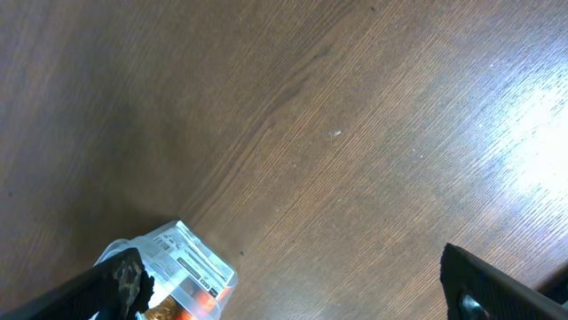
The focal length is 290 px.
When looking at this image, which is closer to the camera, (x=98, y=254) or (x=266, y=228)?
(x=266, y=228)

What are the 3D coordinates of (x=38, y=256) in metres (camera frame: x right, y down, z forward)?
(-0.361, 0.145, 0.424)

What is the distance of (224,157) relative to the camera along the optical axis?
333 mm

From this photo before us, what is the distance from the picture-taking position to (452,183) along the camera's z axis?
0.285 meters

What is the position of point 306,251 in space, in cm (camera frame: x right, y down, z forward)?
(2.9, 10.6, 33.0)

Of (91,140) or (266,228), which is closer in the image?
(266,228)

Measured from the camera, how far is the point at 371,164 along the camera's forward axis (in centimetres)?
29.9

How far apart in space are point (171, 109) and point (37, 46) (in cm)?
20.4

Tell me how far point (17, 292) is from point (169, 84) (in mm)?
422

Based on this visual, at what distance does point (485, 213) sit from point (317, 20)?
255 millimetres

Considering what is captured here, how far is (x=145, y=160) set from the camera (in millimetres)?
357

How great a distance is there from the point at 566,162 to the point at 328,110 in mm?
221

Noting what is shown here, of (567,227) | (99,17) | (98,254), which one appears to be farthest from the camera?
(98,254)

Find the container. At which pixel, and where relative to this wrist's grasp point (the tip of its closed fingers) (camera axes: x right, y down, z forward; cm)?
(191, 267), offset (-9.6, 8.0, 21.1)

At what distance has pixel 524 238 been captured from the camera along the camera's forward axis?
279 millimetres

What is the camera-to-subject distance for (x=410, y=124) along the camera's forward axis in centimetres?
28.5

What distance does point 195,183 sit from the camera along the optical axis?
347 mm

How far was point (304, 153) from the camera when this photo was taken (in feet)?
1.024
